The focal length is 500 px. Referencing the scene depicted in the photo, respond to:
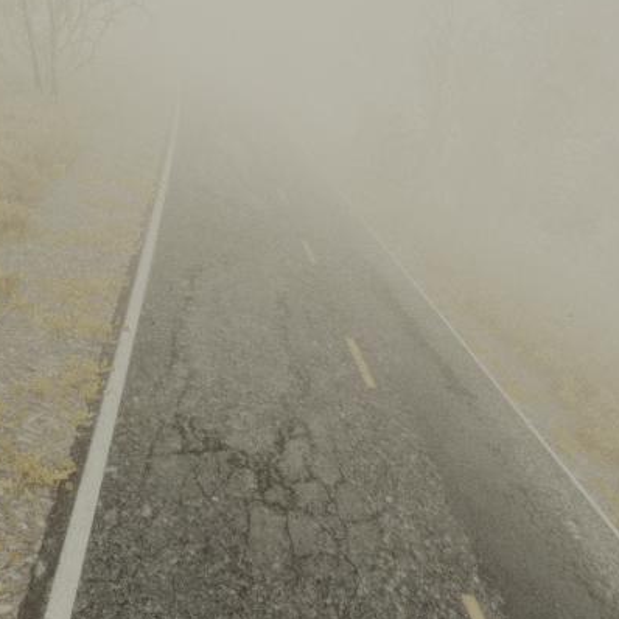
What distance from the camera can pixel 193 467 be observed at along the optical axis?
16.1 ft

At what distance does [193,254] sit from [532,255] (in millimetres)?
25929

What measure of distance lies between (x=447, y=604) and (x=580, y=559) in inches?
104

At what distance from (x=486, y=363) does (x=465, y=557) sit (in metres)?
7.01

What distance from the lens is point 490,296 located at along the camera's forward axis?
645 inches

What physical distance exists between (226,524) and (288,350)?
11.7 feet

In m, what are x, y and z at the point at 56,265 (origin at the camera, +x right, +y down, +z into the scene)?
(-3.84, -0.63, 7.82)

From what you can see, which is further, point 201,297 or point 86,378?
point 201,297

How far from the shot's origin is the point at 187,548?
409 centimetres

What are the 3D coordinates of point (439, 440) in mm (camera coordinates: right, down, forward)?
(1913, 1950, 7097)

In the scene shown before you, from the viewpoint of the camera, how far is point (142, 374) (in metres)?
6.00

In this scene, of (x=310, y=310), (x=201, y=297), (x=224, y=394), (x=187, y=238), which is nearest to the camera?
(x=224, y=394)

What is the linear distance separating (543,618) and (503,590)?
0.47 meters

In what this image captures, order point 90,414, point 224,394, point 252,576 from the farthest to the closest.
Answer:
1. point 224,394
2. point 90,414
3. point 252,576

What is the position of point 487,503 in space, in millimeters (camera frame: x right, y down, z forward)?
(2325, 2537, 6204)

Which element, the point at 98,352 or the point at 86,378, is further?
the point at 98,352

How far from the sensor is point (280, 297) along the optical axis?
30.9ft

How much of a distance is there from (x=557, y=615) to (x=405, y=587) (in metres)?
1.87

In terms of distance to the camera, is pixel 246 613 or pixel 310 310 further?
pixel 310 310

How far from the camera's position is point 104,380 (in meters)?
5.71

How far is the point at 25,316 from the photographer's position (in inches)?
252
